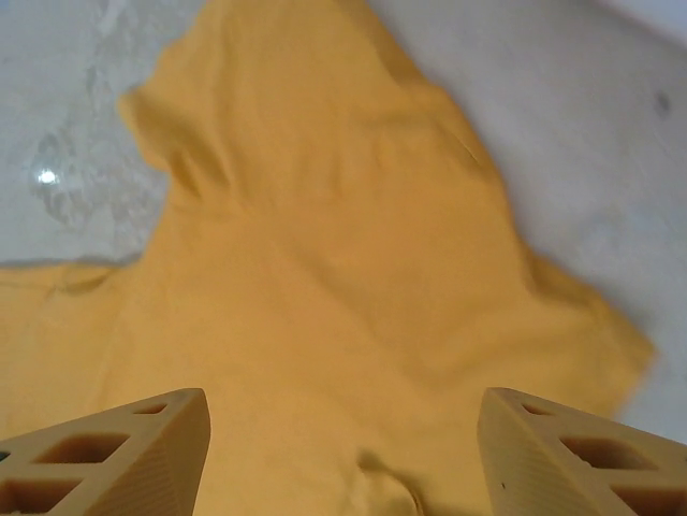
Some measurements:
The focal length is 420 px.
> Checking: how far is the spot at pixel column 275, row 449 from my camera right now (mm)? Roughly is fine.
294
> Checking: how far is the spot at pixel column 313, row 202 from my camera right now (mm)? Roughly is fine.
264
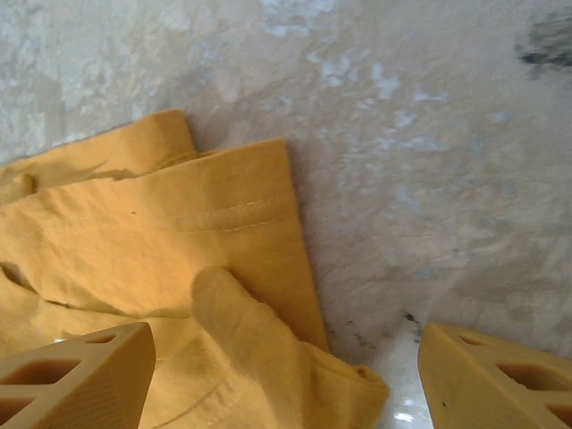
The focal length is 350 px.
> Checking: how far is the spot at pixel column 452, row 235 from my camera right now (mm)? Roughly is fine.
86
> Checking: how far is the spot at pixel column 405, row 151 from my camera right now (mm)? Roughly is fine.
89
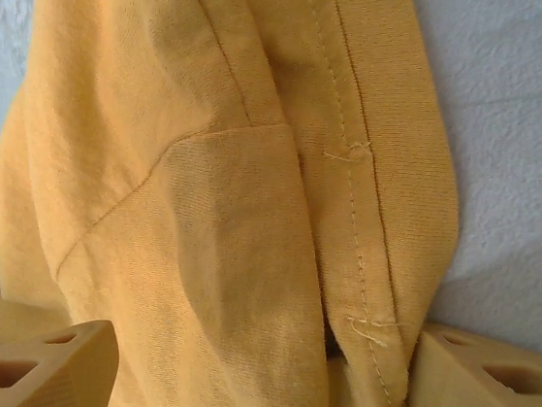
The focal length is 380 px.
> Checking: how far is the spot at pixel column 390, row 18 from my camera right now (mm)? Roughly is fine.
77
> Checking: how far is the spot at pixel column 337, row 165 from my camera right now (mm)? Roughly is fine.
85
